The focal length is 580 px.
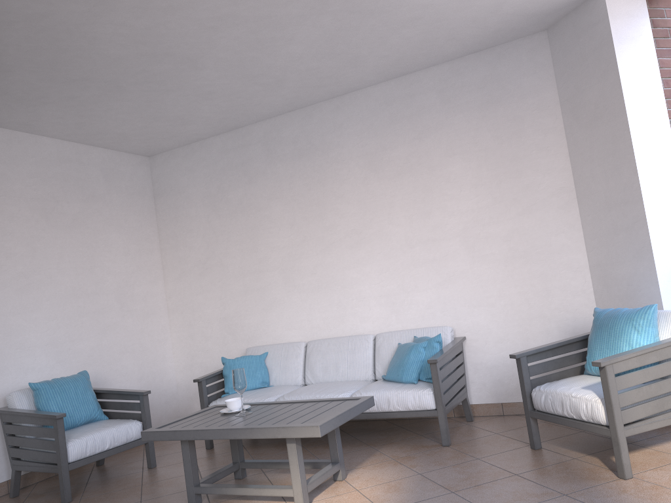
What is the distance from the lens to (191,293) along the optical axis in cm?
603

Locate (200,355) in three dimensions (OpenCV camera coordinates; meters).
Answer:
(-1.39, 1.07, 5.97)

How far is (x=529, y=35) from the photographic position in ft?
14.7

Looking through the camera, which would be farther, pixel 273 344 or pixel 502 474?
pixel 273 344

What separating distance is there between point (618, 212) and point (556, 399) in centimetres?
145

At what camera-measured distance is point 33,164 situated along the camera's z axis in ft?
16.5

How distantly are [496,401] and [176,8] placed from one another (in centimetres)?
362

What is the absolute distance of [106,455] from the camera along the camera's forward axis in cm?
421

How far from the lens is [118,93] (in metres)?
4.47

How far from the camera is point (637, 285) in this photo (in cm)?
390

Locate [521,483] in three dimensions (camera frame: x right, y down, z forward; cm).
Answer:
(98, 123, 307)

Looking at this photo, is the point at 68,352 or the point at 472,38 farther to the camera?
the point at 68,352

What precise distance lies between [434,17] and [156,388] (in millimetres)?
4313

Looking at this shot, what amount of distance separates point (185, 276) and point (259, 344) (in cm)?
113

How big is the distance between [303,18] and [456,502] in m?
2.98

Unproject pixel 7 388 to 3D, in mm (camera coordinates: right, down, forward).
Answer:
(-2551, 1063, 4519)

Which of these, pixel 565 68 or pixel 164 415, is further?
pixel 164 415

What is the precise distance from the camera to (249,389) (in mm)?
5060

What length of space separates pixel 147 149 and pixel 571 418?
4.72 metres

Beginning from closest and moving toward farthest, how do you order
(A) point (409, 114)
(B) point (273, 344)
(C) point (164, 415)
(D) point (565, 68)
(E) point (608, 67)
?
(E) point (608, 67)
(D) point (565, 68)
(A) point (409, 114)
(B) point (273, 344)
(C) point (164, 415)

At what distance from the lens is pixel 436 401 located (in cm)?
399

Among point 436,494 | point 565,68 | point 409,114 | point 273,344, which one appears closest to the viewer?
point 436,494

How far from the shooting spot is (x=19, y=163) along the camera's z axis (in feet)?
16.1
